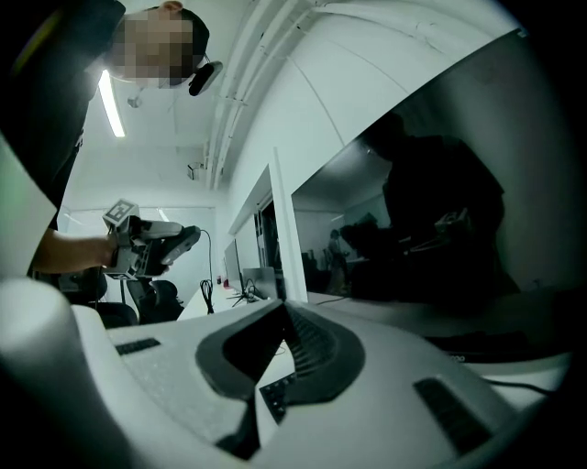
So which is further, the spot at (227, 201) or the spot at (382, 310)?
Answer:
spot at (227, 201)
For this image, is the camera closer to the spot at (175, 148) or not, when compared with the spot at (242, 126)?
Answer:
No
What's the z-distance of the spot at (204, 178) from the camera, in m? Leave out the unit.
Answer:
2.49
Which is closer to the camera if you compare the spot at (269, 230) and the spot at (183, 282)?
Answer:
spot at (269, 230)
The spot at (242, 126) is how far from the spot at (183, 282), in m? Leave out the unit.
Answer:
2.76
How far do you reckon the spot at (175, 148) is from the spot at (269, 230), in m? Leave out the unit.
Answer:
2.98
